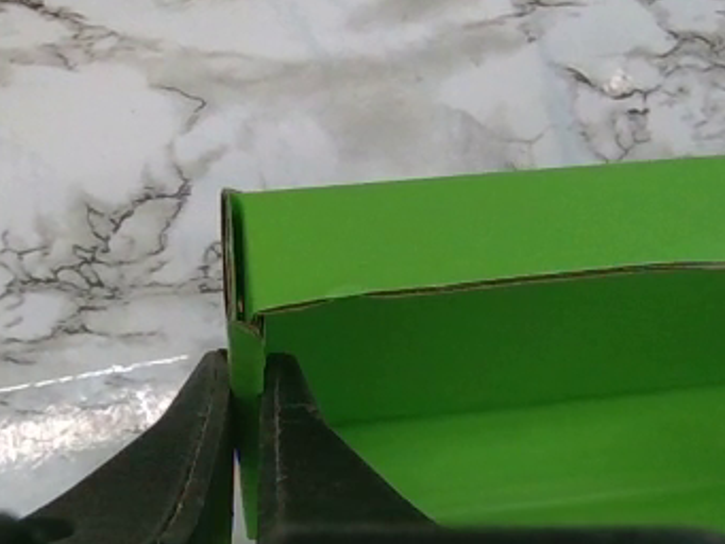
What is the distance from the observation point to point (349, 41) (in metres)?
0.265

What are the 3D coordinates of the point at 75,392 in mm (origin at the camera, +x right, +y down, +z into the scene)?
(-78, 33, 220)

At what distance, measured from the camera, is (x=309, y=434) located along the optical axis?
0.341 feet

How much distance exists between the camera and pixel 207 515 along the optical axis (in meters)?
0.084

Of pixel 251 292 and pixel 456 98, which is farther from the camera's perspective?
pixel 456 98

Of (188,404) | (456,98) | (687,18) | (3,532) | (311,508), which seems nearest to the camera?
(3,532)

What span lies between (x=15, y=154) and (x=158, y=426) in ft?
0.526

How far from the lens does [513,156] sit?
0.262 meters

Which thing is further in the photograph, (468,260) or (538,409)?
(538,409)

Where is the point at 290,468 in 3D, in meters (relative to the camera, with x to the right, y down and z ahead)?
(-0.008, 0.022, 0.092)

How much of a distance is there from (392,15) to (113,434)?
156mm

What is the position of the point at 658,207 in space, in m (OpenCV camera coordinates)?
(0.045, -0.010, 0.133)

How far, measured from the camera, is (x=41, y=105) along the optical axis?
24.2cm

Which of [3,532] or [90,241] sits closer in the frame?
[3,532]

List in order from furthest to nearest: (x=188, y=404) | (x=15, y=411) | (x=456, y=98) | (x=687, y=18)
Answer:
(x=687, y=18) → (x=456, y=98) → (x=15, y=411) → (x=188, y=404)

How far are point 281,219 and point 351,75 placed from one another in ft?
0.475

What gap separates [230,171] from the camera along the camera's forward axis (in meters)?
0.245

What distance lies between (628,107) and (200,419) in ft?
0.688

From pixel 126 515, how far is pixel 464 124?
20.5cm

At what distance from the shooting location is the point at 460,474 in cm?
18.9

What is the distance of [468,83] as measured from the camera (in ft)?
0.876

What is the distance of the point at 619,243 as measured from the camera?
0.128m
